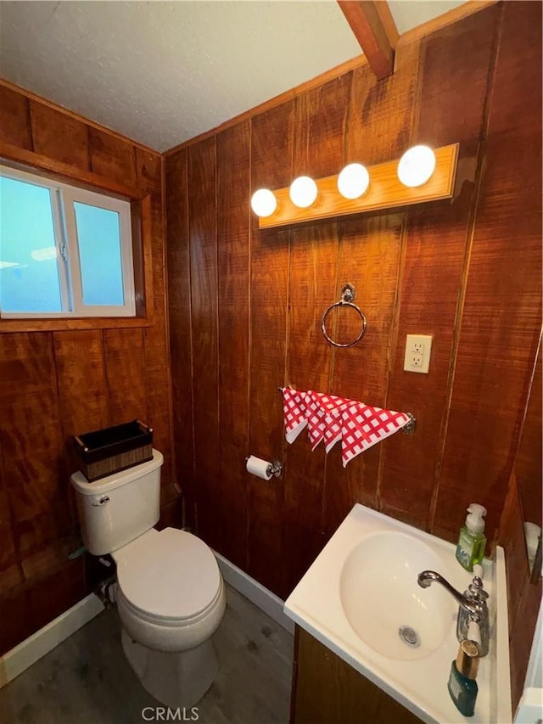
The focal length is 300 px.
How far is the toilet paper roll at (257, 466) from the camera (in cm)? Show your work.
Endpoints: (245, 462), (272, 473)
Real span ~ 13.0 cm
Span in pixels = sqrt((272 - 245)**2 + (473 - 462)**2) = 29 px
Distance = focal length * real span / span in pixels = 300 * 13.0 / 29 = 134.5 cm
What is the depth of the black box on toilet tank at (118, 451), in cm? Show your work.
Endpoints: (77, 460), (153, 440)
Real span ~ 36.0 cm
Span in pixels = sqrt((153 - 77)**2 + (460 - 440)**2) = 79 px
Distance = focal length * real span / span in pixels = 300 * 36.0 / 79 = 136.7 cm
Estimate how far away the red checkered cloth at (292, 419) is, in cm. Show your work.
Endpoints: (287, 387), (292, 443)
Real span ~ 23.3 cm
Span in pixels = sqrt((292 - 287)**2 + (443 - 387)**2) = 56 px
Distance = focal length * real span / span in pixels = 300 * 23.3 / 56 = 124.8 cm
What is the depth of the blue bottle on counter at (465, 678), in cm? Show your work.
Endpoints: (466, 639), (461, 714)
Real span ~ 14.6 cm
Span in pixels = sqrt((466 - 461)**2 + (714 - 639)**2) = 75 px
Distance = focal length * real span / span in pixels = 300 * 14.6 / 75 = 58.4 cm
